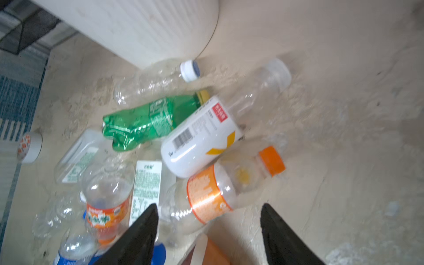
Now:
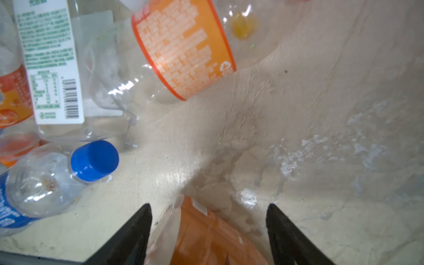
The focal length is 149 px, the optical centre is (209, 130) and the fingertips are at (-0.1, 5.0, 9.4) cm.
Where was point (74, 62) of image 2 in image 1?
[157, 199]
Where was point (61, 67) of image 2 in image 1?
[149, 199]
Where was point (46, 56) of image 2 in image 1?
[144, 191]
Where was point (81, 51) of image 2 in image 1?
[162, 194]
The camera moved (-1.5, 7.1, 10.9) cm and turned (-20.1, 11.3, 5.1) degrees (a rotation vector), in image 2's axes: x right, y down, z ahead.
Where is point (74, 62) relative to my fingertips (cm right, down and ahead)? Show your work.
Match in image 1: (157, 199)
Lens distortion: small, but non-square pixels can throw off triangulation
Estimated depth: about 10.9 cm
Right of the camera: about -9.9 cm
Down from the camera: about -4.7 cm
From the fingertips = (right, down, depth) - fingertips = (-9.9, -4.7, 10.9) - (-0.1, 5.0, 9.4) = (-9.8, -9.7, 1.5) cm
Between the fingers? no
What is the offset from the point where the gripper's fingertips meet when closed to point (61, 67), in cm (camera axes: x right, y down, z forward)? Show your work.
Match in image 1: (149, 199)
Lens distortion: small, but non-square pixels can throw off triangulation
Estimated depth: about 11.2 cm
Right of the camera: about -11.2 cm
Down from the camera: about -4.5 cm
From the fingertips = (right, down, depth) - fingertips = (-11.2, -4.5, 11.2) - (-0.1, 5.0, 9.4) = (-11.1, -9.5, 1.8) cm
Between the fingers? no
